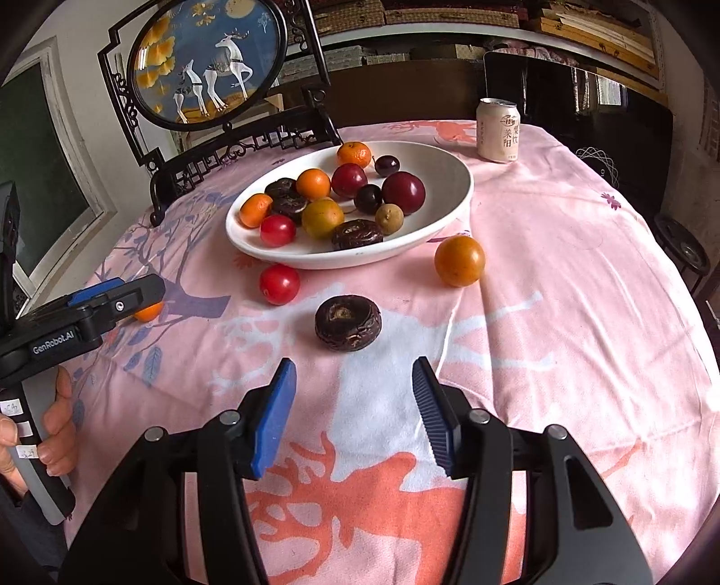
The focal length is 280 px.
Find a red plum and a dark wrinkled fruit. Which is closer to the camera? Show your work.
Red plum: pixel (279, 284), depth ≈ 19.8 cm
Dark wrinkled fruit: pixel (347, 322), depth ≈ 16.4 cm
Depths: 16.4 < 19.8
Closer: dark wrinkled fruit
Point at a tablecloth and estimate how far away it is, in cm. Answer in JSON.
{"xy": [562, 293], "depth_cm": 16.4}
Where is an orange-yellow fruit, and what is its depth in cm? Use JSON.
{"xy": [459, 261], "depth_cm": 17.4}
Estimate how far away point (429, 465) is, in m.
0.117
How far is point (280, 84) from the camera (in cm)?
94.9
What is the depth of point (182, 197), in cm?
46.6
